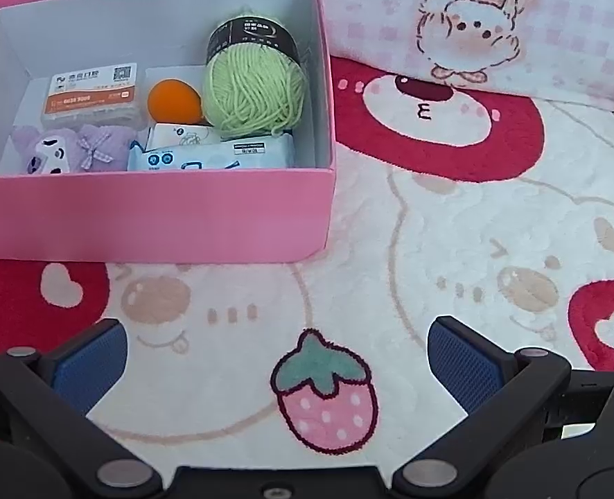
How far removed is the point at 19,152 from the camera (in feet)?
1.196

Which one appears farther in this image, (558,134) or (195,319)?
(558,134)

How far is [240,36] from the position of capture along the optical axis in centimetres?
36.1

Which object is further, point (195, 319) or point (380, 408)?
point (195, 319)

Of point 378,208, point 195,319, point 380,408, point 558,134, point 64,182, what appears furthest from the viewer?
point 558,134

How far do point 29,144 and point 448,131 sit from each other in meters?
0.349

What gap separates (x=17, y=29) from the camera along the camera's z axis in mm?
382

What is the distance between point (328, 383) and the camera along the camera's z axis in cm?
32.1

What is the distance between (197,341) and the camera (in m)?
0.335

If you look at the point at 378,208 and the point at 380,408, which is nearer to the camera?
the point at 380,408

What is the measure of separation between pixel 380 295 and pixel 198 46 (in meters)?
0.270

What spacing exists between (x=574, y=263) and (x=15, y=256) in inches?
16.77

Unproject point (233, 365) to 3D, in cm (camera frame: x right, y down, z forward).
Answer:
(-4.7, 7.6, 32.8)

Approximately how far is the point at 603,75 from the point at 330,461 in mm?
413

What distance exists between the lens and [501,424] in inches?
2.62

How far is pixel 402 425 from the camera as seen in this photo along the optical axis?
0.307m

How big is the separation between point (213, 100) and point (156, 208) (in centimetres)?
10.5

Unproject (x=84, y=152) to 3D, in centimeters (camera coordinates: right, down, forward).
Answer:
(-16.8, -7.2, 36.0)

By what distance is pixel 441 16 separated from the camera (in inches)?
15.47

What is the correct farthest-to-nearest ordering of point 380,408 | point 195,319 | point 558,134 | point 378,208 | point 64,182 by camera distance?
1. point 558,134
2. point 378,208
3. point 195,319
4. point 380,408
5. point 64,182

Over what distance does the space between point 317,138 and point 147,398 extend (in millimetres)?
201

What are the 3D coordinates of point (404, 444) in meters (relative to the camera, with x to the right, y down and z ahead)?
(0.061, 0.122, 0.301)

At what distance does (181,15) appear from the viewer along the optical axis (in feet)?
1.297
